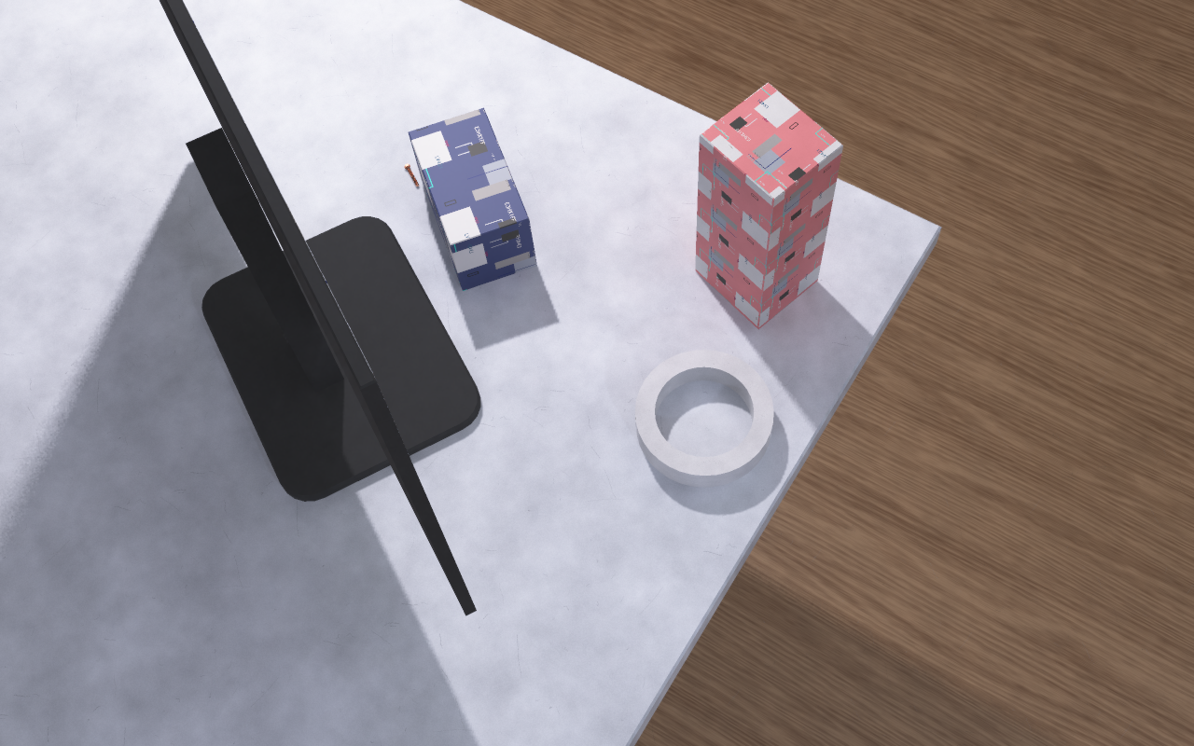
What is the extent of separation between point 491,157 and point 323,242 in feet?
0.54

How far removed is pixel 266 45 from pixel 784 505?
2.999 ft

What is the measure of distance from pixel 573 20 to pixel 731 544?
4.462 feet

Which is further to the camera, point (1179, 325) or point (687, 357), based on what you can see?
point (1179, 325)

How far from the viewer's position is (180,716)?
1.00 meters

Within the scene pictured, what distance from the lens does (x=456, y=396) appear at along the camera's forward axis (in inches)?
43.08

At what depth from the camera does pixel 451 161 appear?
43.96 inches

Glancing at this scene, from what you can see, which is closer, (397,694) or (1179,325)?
(397,694)

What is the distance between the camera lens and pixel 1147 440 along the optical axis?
184.1cm

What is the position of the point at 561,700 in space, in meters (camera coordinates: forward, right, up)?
(0.994, -0.026, -0.236)

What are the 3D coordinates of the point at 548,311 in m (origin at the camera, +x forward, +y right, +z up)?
(1.135, -0.039, 0.050)

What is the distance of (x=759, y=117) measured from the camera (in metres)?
0.98

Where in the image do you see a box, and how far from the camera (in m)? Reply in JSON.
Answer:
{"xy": [764, 203], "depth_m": 0.964}

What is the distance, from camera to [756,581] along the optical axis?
178.1 centimetres

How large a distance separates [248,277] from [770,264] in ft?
1.43

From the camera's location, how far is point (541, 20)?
2.21 meters

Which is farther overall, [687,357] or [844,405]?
[844,405]

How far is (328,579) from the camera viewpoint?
1.04m
